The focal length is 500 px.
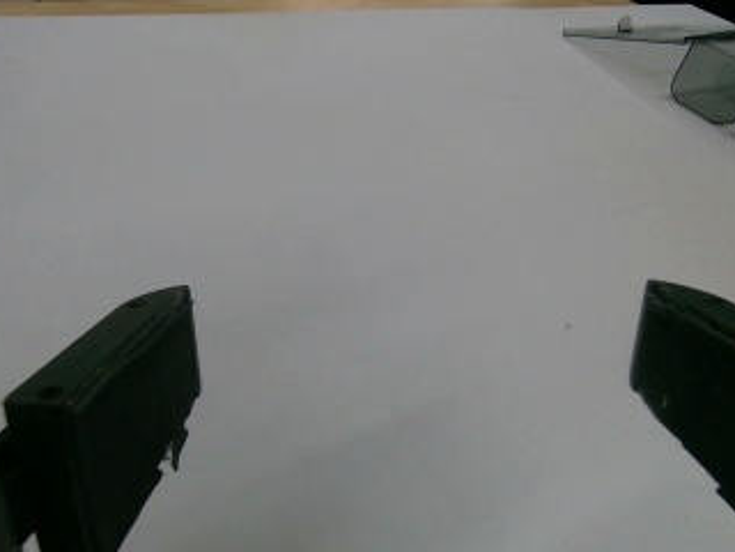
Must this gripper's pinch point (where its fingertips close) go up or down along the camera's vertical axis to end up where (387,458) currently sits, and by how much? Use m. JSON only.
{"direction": "down", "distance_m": 0.049}

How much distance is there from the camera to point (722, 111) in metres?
0.369

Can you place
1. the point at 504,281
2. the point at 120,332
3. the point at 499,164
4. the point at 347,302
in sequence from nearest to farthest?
the point at 120,332, the point at 347,302, the point at 504,281, the point at 499,164

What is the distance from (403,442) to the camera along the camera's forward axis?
0.159 metres

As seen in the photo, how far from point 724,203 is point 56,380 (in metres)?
0.346

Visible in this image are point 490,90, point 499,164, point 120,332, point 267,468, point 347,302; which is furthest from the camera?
point 490,90

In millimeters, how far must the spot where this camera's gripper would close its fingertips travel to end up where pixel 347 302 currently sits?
86

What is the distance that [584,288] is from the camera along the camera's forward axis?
22.4 centimetres

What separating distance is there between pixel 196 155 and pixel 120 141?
40mm

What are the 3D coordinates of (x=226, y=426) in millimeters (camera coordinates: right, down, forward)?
(-44, 47, 155)

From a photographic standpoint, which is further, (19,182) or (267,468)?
(19,182)

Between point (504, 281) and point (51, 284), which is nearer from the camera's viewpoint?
point (51, 284)

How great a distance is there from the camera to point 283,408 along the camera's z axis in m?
0.162

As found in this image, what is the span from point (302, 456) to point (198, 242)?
0.104m

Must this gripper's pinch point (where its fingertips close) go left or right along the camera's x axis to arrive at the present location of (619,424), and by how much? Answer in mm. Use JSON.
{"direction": "right", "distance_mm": 80}

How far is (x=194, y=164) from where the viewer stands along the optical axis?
248mm

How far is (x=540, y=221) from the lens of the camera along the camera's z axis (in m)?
0.255

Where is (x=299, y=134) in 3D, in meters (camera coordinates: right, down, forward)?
(-0.038, -0.080, 0.282)

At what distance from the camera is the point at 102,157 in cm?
24.2

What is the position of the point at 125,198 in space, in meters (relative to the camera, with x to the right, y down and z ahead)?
(-0.109, -0.035, 0.223)

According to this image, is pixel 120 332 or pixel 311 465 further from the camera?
pixel 311 465

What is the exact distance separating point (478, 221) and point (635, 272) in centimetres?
7.7

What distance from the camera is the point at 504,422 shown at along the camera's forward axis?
0.170 m

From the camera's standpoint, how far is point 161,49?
33.3 centimetres

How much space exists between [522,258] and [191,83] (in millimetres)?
224

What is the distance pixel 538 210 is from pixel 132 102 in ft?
0.767

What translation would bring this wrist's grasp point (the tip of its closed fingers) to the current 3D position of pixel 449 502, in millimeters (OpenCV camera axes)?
(16, 60, 34)
